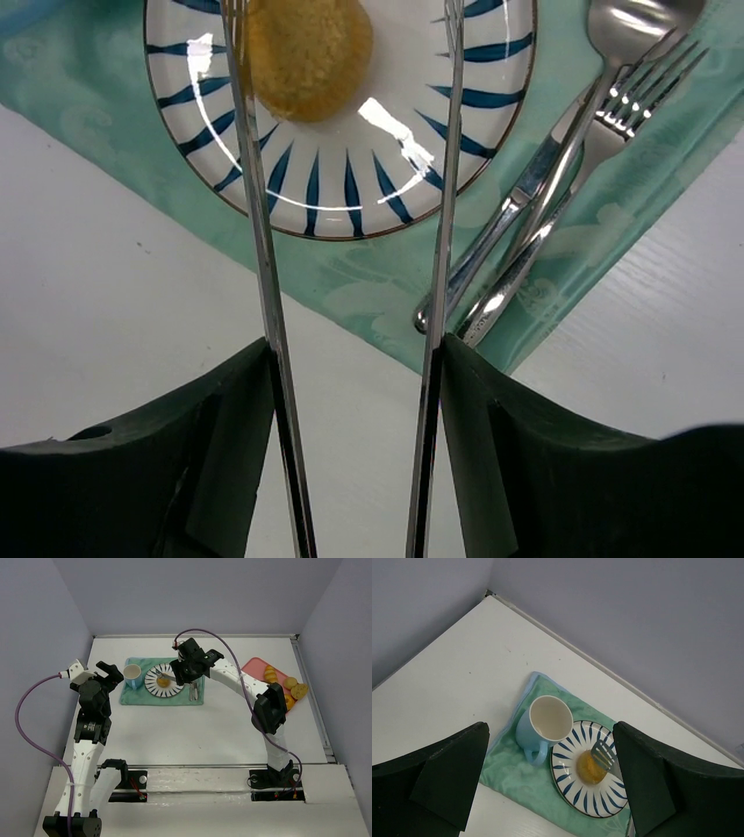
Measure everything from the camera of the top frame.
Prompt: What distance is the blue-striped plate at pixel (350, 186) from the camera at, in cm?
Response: 25.7

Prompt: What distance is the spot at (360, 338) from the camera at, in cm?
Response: 28.6

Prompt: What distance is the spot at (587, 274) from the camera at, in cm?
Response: 25.1

